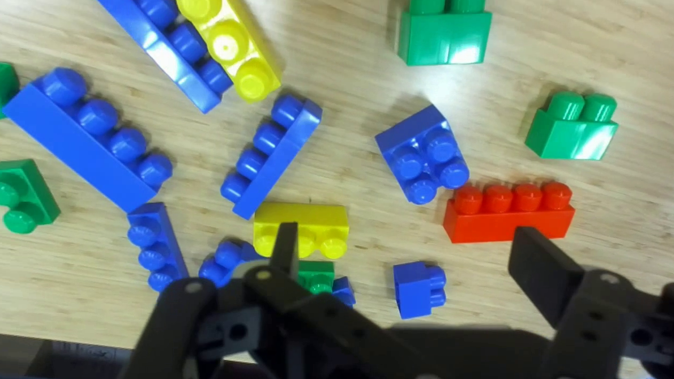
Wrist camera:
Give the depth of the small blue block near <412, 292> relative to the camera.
Maybe 0.471 m.

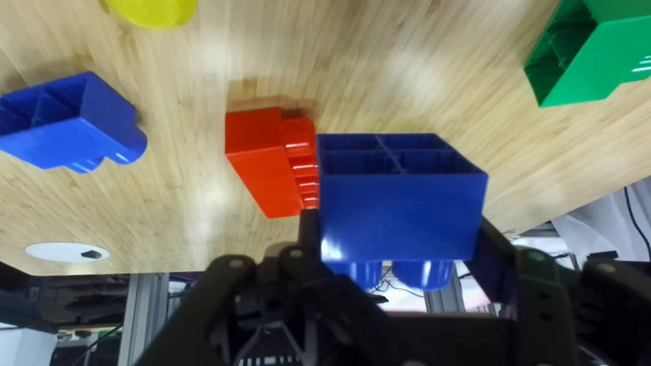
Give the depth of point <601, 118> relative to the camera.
Maybe 0.291 m.

